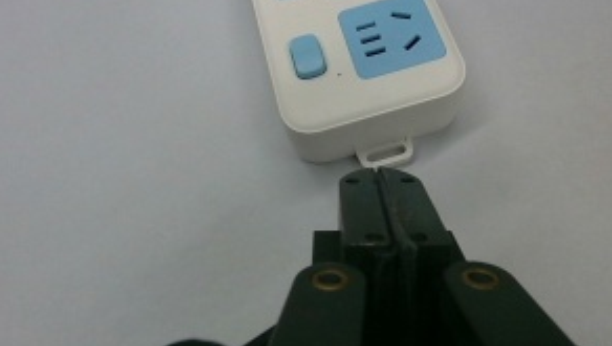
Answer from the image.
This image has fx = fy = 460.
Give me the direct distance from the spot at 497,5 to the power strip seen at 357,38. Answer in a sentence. The spot at 497,5 and the power strip seen at 357,38 are 0.080 meters apart.
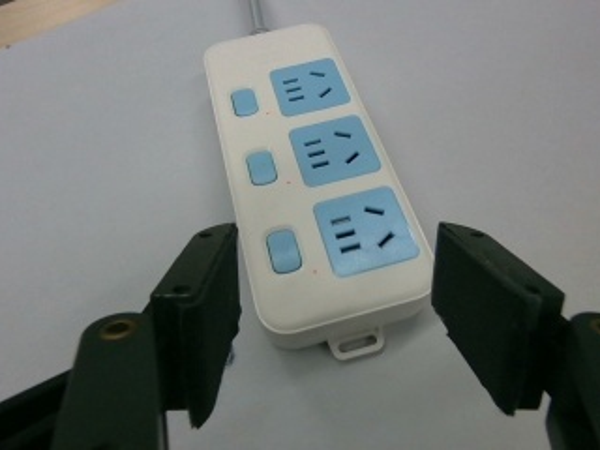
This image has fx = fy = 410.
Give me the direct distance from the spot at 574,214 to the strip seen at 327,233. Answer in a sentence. The spot at 574,214 and the strip seen at 327,233 are 0.125 meters apart.
